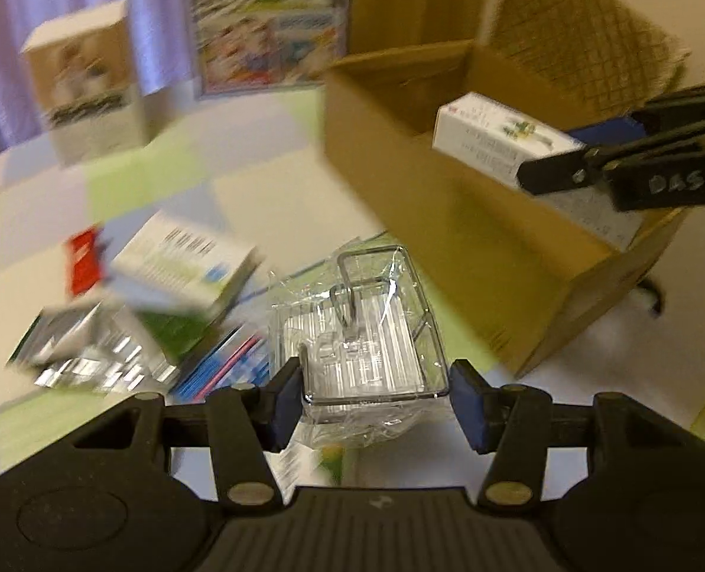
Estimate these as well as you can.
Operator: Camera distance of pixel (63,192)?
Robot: 46.2 centimetres
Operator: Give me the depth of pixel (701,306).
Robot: 73.9 centimetres
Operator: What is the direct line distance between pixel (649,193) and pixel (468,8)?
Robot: 96.8 centimetres
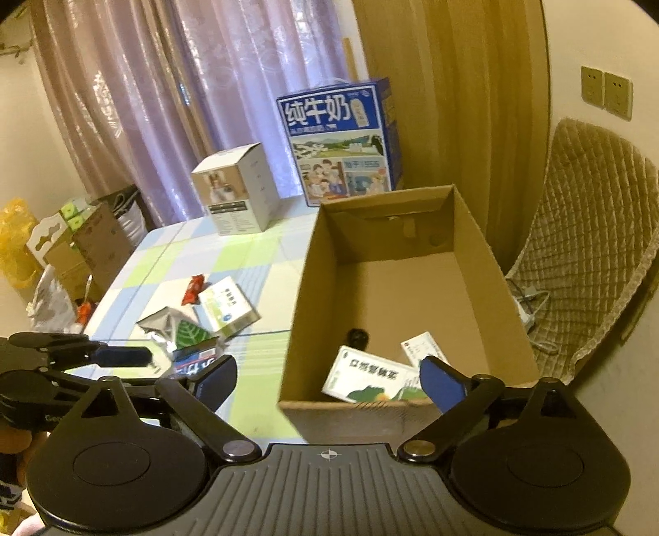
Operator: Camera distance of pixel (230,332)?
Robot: 47.6 centimetres
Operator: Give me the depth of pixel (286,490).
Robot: 4.5 centimetres
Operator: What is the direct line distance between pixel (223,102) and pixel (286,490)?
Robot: 167.6 centimetres
